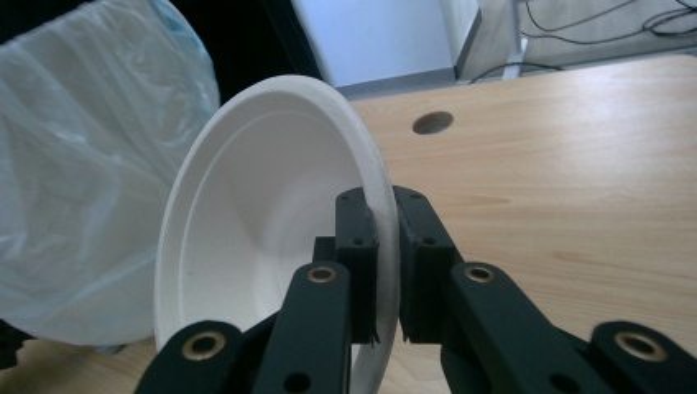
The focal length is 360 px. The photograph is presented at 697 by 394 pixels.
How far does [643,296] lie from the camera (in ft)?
0.689

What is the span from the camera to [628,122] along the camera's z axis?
12.33 inches

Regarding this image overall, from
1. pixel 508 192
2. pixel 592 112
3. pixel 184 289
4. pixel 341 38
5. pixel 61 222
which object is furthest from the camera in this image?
pixel 341 38

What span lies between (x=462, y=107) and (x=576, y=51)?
5.071 ft

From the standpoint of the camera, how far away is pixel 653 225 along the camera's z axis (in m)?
0.238

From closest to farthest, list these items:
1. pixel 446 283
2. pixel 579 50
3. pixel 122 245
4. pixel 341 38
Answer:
pixel 446 283 → pixel 122 245 → pixel 579 50 → pixel 341 38

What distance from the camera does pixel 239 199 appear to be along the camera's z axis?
0.649 feet

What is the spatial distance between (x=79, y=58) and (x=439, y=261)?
251mm

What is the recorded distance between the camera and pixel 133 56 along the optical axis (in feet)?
0.778

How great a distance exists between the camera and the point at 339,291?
6.7 cm

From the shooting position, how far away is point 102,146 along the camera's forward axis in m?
0.230

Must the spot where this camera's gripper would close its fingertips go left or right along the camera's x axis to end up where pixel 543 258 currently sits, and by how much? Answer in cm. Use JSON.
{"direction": "right", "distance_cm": 13.0}

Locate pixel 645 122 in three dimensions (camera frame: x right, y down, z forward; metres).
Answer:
(0.258, -0.066, 0.306)

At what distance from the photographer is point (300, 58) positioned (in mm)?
1837

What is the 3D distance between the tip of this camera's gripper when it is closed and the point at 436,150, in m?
0.296

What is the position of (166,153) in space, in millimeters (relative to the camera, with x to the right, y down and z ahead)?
(-131, -32, 258)

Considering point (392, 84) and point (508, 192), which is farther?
point (392, 84)

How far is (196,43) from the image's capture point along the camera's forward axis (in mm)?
278

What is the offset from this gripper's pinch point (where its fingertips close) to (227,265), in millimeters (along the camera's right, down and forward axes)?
(-74, 28, 81)

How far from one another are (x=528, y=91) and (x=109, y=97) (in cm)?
40.4

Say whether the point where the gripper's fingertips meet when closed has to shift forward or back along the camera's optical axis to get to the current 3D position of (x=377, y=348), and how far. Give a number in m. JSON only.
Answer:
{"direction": "back", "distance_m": 0.026}

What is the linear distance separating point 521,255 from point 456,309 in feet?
0.714

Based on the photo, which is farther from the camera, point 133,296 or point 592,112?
point 592,112

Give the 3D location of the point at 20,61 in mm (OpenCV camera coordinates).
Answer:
(-183, -77, 199)

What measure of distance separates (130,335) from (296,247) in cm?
20.0

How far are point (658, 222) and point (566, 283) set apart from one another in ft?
0.255

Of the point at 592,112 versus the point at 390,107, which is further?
the point at 390,107
